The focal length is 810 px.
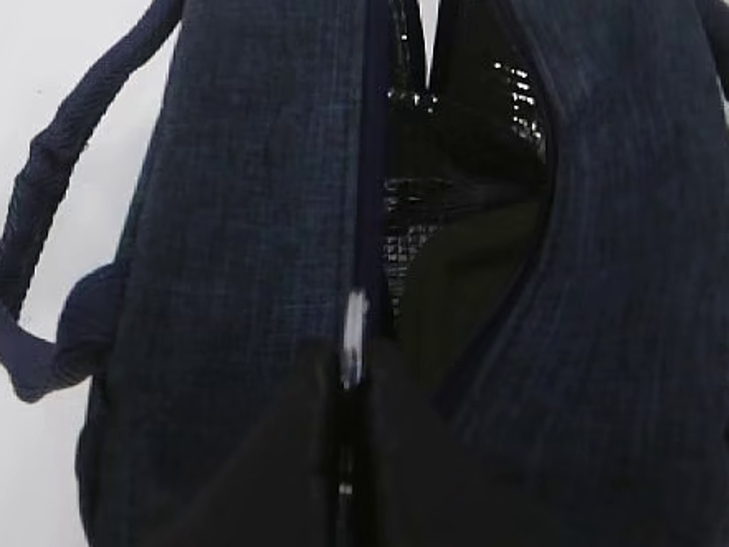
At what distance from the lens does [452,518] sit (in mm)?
76

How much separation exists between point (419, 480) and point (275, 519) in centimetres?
1.5

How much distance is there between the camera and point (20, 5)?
576 millimetres

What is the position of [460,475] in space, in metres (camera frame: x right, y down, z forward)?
(0.010, 0.020, 0.083)

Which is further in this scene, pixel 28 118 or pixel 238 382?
pixel 28 118

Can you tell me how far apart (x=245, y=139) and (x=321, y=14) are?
0.138 feet

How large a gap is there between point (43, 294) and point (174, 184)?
0.303 m

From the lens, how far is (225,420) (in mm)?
165

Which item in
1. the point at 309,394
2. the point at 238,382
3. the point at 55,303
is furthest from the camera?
the point at 55,303

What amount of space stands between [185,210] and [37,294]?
1.017 ft

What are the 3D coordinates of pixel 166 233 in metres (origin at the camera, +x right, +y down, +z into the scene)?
(-0.044, -0.009, 0.181)

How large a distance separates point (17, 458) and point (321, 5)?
302mm

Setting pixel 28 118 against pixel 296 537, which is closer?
pixel 296 537

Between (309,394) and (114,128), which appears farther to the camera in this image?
(114,128)

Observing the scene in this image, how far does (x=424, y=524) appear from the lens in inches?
2.94

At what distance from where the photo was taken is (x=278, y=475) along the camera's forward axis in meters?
0.083

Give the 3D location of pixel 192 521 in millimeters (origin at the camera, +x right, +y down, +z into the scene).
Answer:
(-16, 22, 75)

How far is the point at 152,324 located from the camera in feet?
0.570

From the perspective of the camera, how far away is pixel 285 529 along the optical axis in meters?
0.074

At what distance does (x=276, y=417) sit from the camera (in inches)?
3.71

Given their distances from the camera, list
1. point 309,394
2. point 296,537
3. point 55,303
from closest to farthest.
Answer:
point 296,537 → point 309,394 → point 55,303

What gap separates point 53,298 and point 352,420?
0.385 metres

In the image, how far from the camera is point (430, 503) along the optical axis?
79 millimetres
